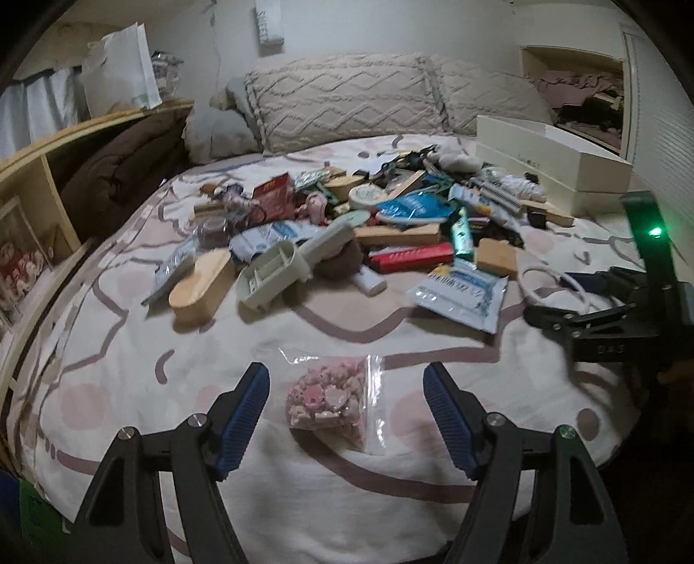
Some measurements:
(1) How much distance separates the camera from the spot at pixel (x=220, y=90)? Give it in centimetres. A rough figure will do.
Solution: around 75 centimetres
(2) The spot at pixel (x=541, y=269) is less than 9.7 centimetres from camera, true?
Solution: no
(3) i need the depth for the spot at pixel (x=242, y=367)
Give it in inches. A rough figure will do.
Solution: around 6 inches
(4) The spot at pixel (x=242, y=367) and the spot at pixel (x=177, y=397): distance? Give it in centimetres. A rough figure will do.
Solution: around 5 centimetres
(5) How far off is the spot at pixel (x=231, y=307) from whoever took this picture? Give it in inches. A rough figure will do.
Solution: around 8 inches
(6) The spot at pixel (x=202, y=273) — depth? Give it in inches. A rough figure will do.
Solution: around 8 inches
